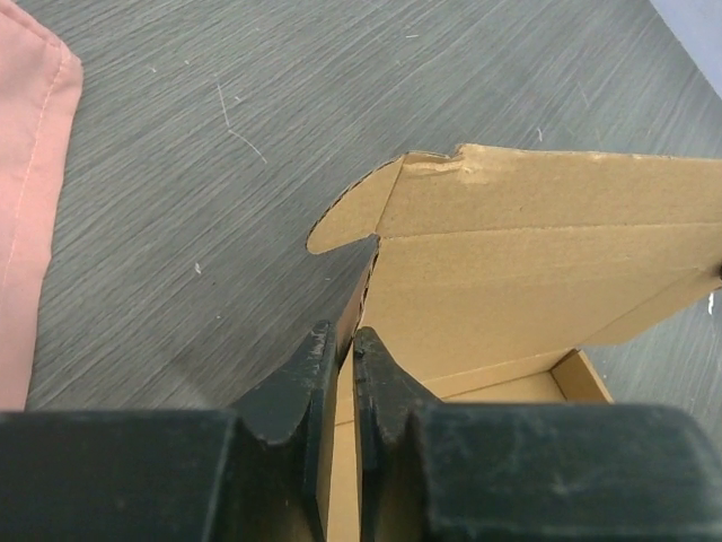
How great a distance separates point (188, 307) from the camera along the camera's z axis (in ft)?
0.828

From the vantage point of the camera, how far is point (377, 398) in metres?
0.086

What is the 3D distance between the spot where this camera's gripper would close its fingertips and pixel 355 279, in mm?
155

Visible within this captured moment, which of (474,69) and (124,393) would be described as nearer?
(124,393)

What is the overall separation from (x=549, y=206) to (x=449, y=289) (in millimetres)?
47

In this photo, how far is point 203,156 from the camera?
0.278 metres

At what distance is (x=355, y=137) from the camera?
33.3 centimetres

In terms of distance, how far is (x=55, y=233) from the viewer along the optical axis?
9.14 inches

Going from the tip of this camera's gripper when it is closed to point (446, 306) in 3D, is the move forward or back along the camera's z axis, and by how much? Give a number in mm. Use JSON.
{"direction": "forward", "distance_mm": 43}

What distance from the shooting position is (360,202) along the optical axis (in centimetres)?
12.4

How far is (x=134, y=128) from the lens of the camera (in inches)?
10.39

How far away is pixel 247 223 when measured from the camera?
28.0 centimetres

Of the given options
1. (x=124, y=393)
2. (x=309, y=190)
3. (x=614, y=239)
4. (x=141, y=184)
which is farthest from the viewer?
(x=309, y=190)

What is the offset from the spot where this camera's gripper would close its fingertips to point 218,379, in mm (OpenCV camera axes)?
(-68, 37, 100)

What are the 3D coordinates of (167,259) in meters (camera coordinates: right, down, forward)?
(-0.102, -0.006, 0.253)

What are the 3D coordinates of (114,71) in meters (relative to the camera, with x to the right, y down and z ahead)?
(-0.137, -0.111, 0.267)

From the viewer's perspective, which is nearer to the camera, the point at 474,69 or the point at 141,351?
the point at 141,351

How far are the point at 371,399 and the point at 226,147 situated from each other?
0.776ft

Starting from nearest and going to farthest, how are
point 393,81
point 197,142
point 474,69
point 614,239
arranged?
1. point 614,239
2. point 197,142
3. point 393,81
4. point 474,69

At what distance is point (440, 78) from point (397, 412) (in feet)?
1.180

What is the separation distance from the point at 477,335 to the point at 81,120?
0.231 m

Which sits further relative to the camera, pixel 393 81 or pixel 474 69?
pixel 474 69

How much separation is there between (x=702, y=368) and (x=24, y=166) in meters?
0.540

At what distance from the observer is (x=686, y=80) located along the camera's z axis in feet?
1.921

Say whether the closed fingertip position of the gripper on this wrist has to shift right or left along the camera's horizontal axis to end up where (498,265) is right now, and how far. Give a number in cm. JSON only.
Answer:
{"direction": "right", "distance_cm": 5.4}

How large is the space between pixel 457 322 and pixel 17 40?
229 mm

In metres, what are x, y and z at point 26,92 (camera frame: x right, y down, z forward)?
(-0.156, -0.083, 0.222)
